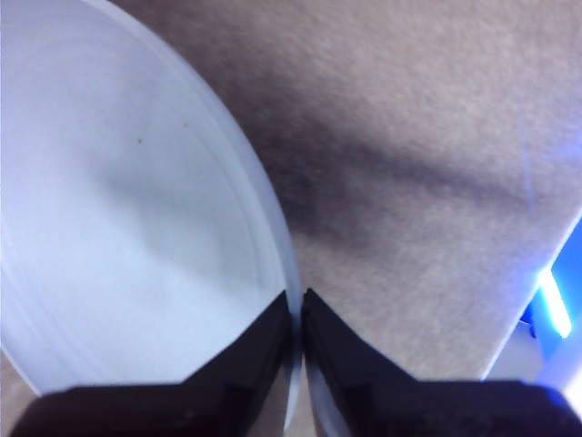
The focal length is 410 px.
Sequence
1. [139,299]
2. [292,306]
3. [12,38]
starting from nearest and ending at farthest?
1. [292,306]
2. [12,38]
3. [139,299]

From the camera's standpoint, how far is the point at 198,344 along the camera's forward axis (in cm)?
16.8

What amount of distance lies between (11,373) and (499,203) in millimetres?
305

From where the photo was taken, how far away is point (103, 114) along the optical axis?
15.4 centimetres

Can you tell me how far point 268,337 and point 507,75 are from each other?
0.390 ft

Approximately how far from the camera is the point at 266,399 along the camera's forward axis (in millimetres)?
84

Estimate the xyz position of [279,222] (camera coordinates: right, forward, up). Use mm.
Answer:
(-7, 149, -1)

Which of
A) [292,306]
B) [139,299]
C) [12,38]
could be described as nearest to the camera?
[292,306]

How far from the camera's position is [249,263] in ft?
0.49

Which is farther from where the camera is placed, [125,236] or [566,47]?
[125,236]

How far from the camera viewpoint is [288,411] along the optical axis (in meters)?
0.12

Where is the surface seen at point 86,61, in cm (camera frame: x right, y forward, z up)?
(-7.3, 14.4, 5.5)

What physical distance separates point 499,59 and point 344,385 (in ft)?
0.41

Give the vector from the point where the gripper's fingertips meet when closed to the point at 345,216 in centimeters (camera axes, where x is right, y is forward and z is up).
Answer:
(1.8, 4.6, 3.1)

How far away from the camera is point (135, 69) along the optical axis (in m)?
0.14

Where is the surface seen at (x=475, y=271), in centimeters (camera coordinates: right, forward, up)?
(6.9, 16.1, -2.0)

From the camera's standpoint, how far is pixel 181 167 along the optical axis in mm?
150

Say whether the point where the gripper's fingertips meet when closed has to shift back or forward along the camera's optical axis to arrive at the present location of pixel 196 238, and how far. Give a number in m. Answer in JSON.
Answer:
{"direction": "forward", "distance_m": 0.037}

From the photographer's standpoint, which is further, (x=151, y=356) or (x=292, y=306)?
(x=151, y=356)

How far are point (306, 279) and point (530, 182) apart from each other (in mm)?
95

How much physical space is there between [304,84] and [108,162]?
8.3cm

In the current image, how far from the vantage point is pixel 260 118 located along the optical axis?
0.559ft

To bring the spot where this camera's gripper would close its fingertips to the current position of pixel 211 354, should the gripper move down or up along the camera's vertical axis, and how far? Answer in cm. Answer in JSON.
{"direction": "down", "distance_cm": 2.5}

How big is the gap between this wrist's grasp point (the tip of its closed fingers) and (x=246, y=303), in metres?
0.04

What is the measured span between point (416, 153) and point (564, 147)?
4.9 cm

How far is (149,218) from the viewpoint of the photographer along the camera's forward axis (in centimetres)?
16.7

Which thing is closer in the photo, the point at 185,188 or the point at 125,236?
the point at 185,188
